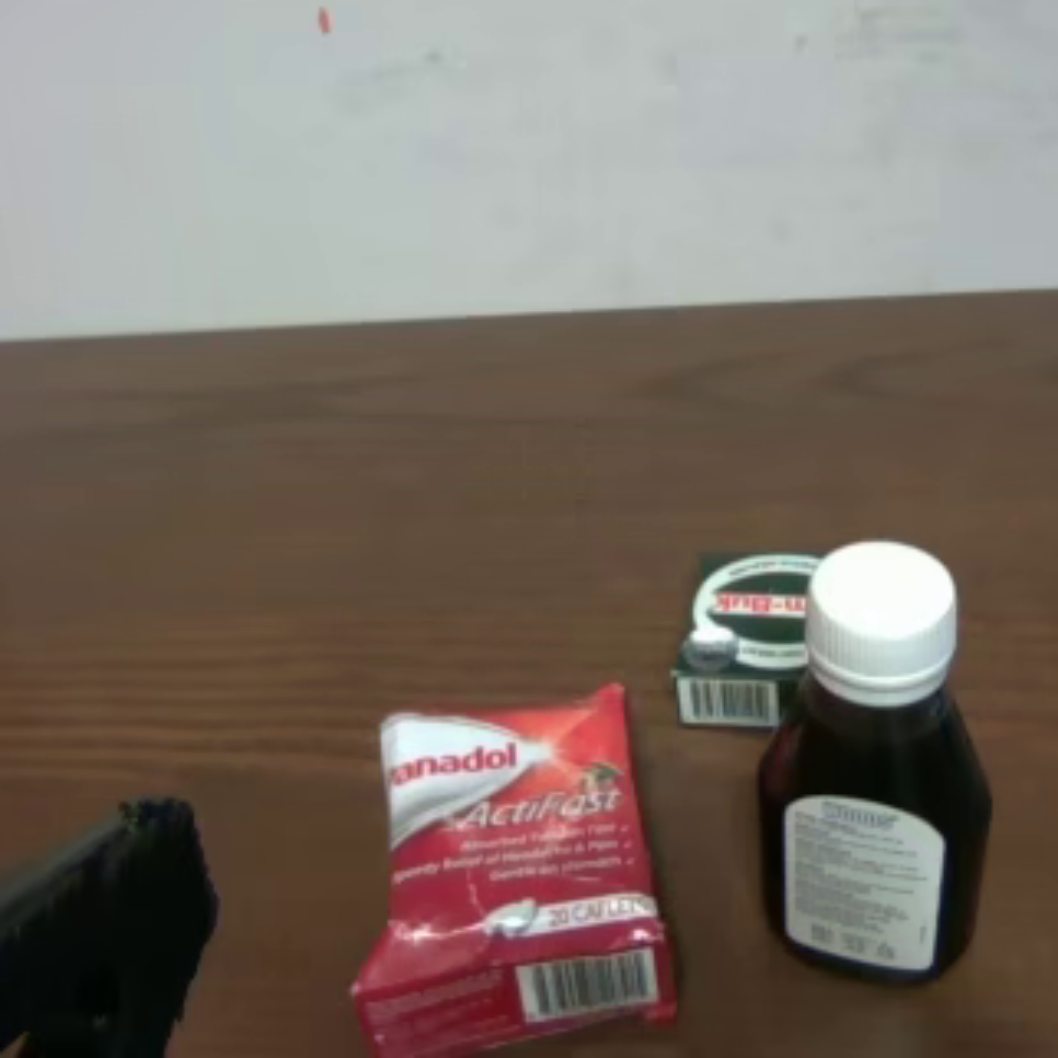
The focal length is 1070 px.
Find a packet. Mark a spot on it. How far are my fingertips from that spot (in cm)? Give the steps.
Where the fingertips would meet: at (675, 845), depth ≈ 9.5 cm
Packet: at (520, 908), depth ≈ 24.0 cm
Ahead = object depth - fingertip depth = 24.0 - 9.5 = 14.5 cm
Right of the fingertips ≈ -3.6 cm
Down from the fingertips ≈ 6.6 cm
Total distance = √(ahead² + right² + down²) = √(14.5² + (-3.6)² + 6.6²) = 16.3 cm
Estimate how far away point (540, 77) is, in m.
0.56
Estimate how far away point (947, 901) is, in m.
0.24
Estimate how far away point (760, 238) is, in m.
0.60
